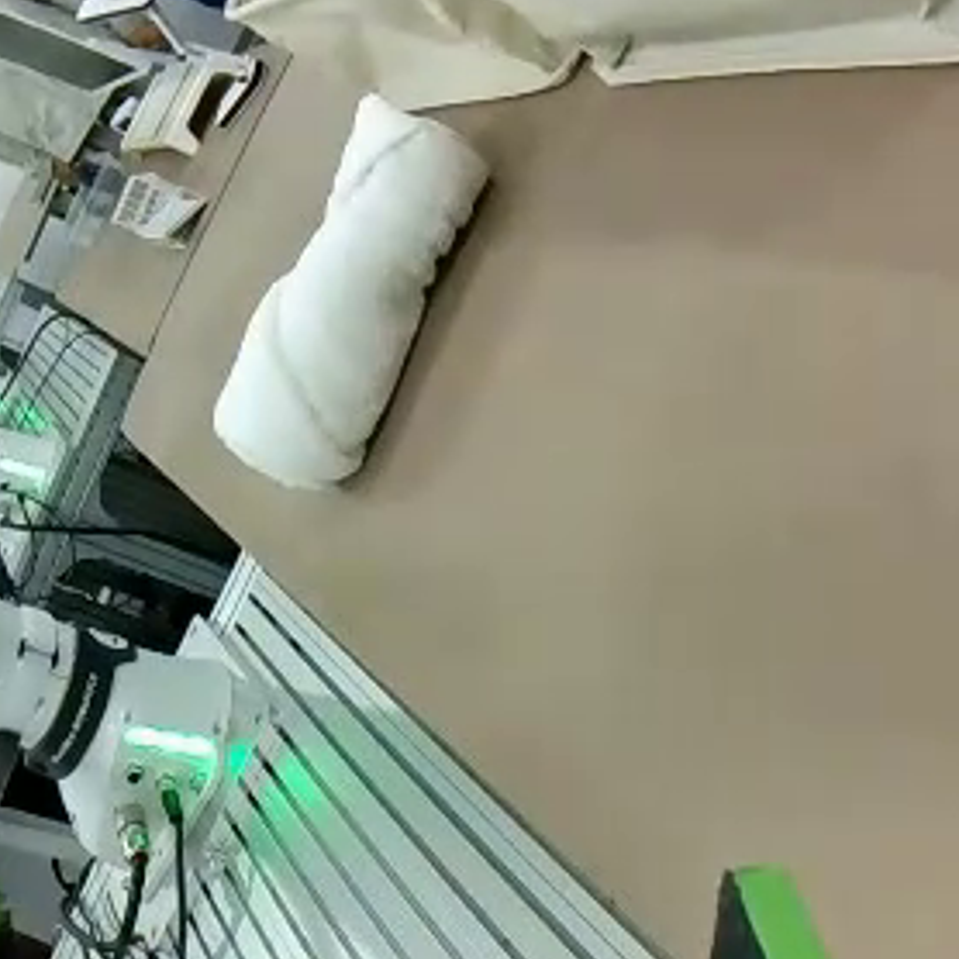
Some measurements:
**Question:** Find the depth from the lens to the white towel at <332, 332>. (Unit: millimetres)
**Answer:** 639

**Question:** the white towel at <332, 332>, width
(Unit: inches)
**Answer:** 2.9

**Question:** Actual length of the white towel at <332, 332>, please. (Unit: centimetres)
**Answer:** 20.7

